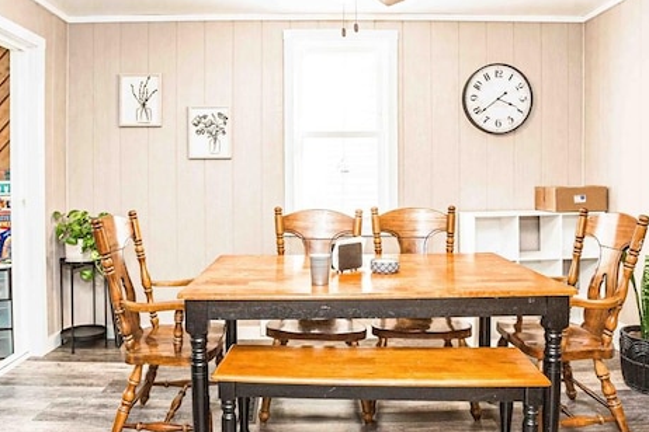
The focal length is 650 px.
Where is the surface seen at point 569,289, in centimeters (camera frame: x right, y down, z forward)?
(92, 28, 243)

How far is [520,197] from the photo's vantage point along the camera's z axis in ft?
16.3

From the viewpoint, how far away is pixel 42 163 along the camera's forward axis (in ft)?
14.5

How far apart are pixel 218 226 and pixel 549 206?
8.04ft

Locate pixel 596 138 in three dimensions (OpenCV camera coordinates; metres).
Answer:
(2.02, -0.58, 4.81)

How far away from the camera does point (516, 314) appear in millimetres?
2448

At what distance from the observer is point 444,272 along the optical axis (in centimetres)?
287

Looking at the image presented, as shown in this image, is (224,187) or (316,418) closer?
(316,418)

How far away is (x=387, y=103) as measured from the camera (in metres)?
4.89

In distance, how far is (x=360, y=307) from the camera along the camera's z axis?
2.43 m

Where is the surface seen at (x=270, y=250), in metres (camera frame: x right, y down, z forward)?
(-0.41, 0.26, 4.92)

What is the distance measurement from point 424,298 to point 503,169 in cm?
283

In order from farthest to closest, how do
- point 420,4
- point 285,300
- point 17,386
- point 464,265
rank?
1. point 420,4
2. point 17,386
3. point 464,265
4. point 285,300

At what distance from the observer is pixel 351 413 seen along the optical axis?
323 cm

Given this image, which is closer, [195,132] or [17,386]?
[17,386]

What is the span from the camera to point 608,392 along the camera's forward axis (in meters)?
2.82

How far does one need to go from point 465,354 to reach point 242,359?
90 cm

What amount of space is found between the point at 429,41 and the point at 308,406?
2.92m

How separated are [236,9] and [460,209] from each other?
222 cm

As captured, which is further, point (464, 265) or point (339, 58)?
point (339, 58)

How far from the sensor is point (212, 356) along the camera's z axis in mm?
2737

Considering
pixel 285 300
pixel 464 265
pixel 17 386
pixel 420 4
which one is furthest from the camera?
pixel 420 4

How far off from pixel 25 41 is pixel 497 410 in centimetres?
362
